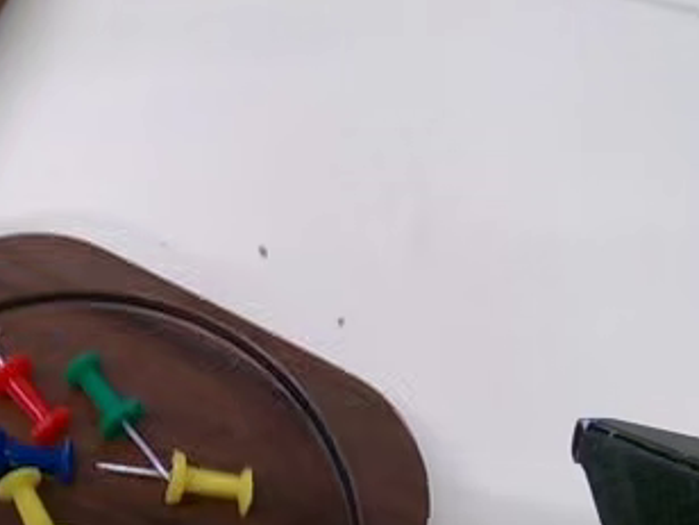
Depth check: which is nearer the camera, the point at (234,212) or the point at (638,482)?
point at (638,482)
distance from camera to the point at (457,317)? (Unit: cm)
17.8
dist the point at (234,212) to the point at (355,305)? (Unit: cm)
3.0
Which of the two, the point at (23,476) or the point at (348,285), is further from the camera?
point at (348,285)
